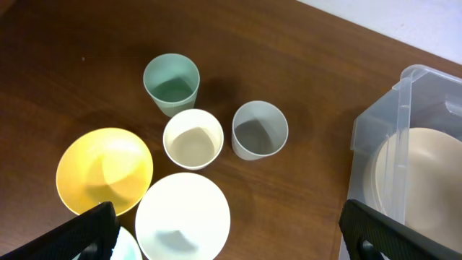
Report the 3D vector pointing from the gripper's fingertips to the cup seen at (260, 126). Axes: x forward, y left, z up. Units: centimetres.
Answer: 28.8, -4.9, 4.0
